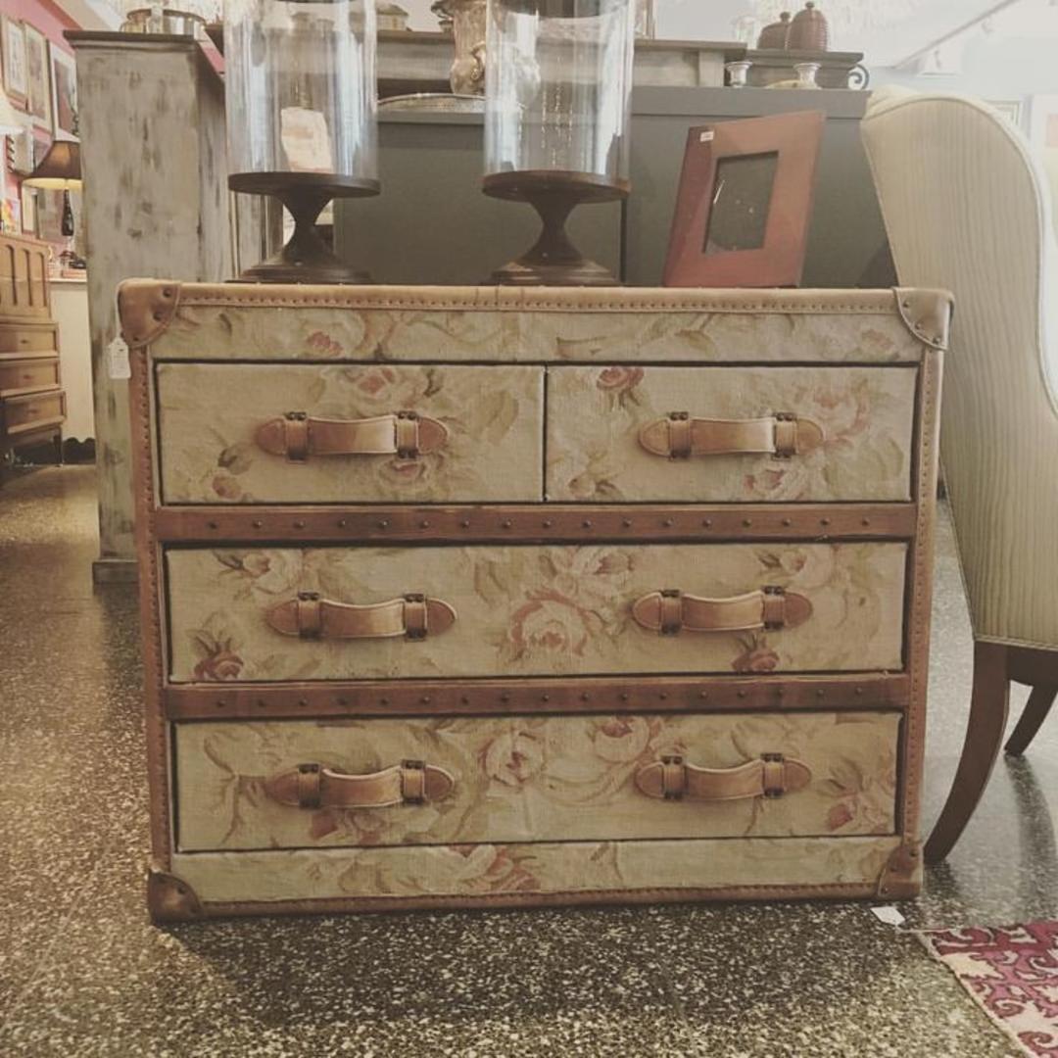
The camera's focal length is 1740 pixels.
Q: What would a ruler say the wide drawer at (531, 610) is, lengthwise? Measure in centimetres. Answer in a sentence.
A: In the real world, the longest dimension of the wide drawer at (531, 610) is about 87.8cm.
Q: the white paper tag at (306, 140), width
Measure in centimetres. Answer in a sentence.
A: To fit around the white paper tag at (306, 140), the fingers should spread 6.2cm.
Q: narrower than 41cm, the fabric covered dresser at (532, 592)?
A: no
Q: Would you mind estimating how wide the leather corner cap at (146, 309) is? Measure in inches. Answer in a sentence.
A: The estimated width of the leather corner cap at (146, 309) is 2.7in.
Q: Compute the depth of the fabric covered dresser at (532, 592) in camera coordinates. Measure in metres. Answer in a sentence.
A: In camera coordinates, the fabric covered dresser at (532, 592) has a depth of 2.092m.
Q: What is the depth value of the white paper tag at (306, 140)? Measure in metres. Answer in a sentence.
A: The depth of the white paper tag at (306, 140) is 2.286m.
